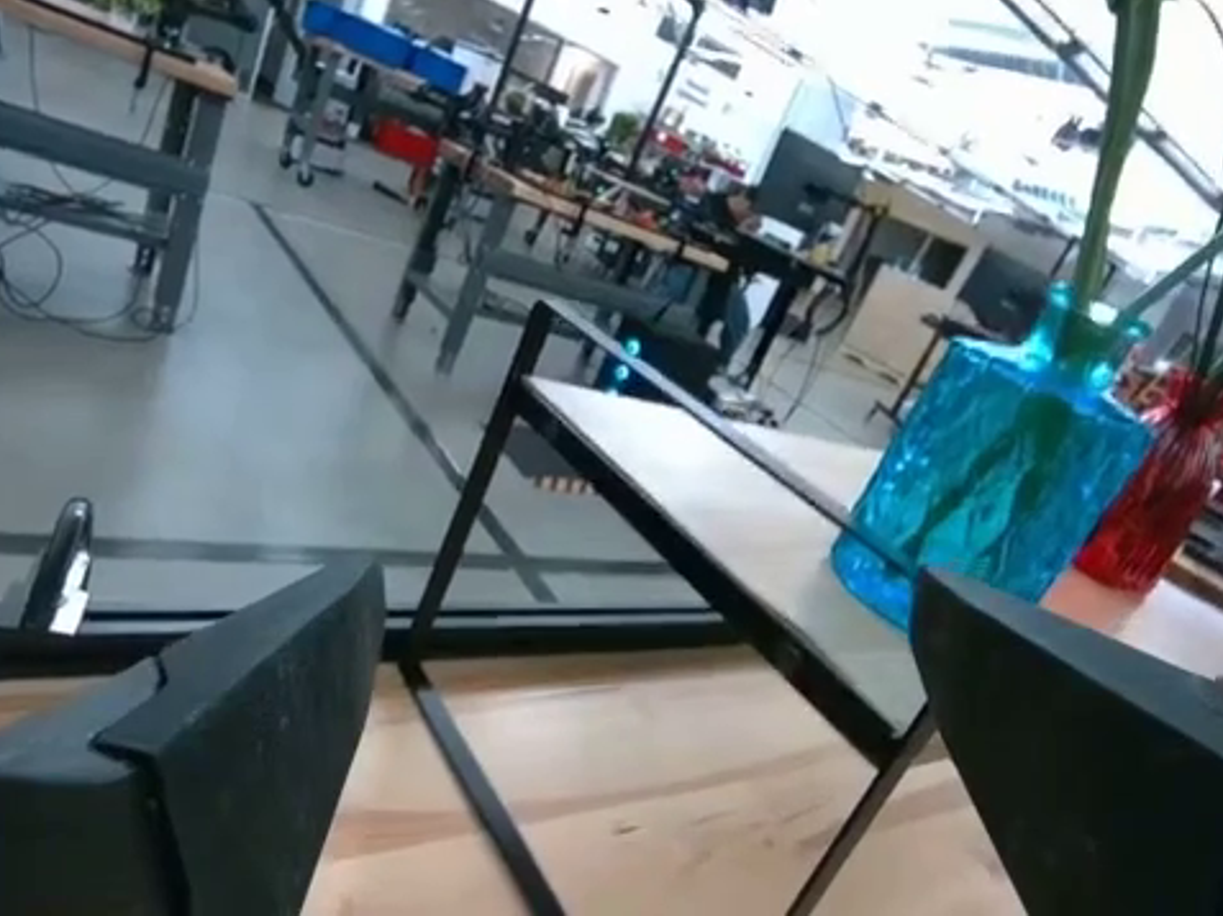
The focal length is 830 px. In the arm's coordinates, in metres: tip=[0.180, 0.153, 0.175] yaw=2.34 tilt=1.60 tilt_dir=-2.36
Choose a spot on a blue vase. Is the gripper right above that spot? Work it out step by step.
Blue vase: pixel (990, 481)
Spot straight below the gripper: below the picture
Offset right in the picture ≈ 0.112 m
Offset up in the picture ≈ 0.133 m
Picture right, in the arm's axes = (cos(yaw), sin(yaw)) = (cos(2.34), sin(2.34)) = (-0.696, 0.718)
Picture up, in the arm's axes = (-sin(yaw), cos(yaw)) = (-0.718, -0.696)
Move = offset right · picture right + offset up · picture up = 0.112 · (-0.696, 0.718) + 0.133 · (-0.718, -0.696) = (-0.173, -0.012) m
Target = tip + move = (0.180, 0.153) + (-0.173, -0.012) = (0.007, 0.141) m
Length of the move = √((-0.173)² + (-0.012)²) = 0.173 m
Lined up (within 0.02 m)? 0.173 ≥ 0.02, so no
